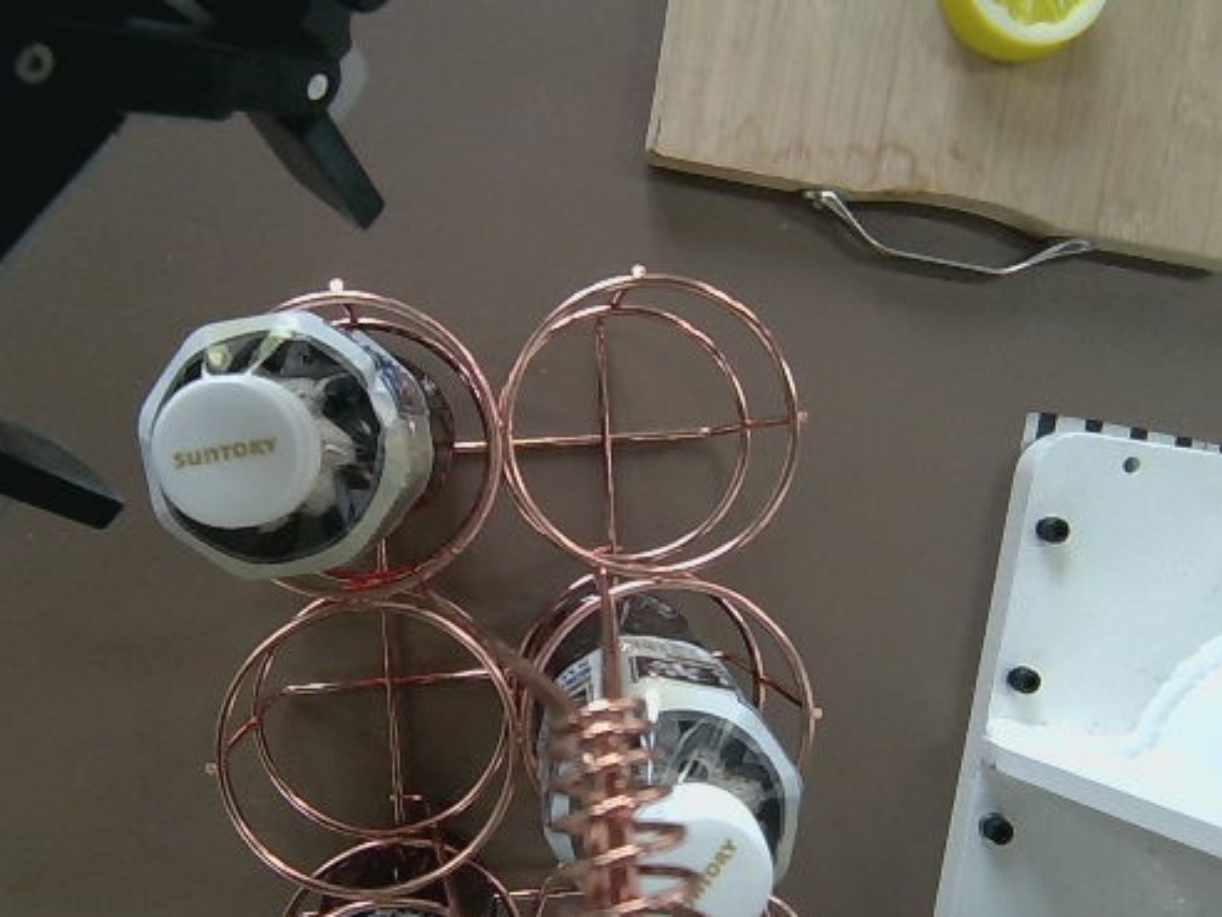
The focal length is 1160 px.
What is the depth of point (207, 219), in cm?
42.7
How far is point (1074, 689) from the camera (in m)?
0.452
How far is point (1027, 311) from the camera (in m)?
0.457
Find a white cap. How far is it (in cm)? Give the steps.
Pixel: (237, 448)
Endpoints: (150, 452), (321, 452)
Size in pixels = 321 - 150 = 171 px
Physical size ~ 3.5 cm
Distance = focal length * physical size / size in pixels = 1160 * 3.5 / 171 = 23.7 cm
